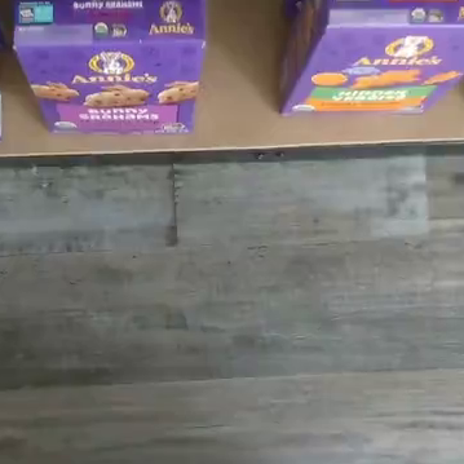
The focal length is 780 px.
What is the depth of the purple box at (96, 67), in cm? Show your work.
True size ≈ 13.5 cm
Endpoints: (23, 67), (200, 67)
Size in pixels = 200 - 23 = 177 px
Distance from the camera = focal length · true size / size in pixels = 780 · 13.5 / 177 = 59.5 cm
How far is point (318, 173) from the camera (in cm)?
82.5
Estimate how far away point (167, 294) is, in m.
0.81
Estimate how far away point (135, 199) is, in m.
0.82
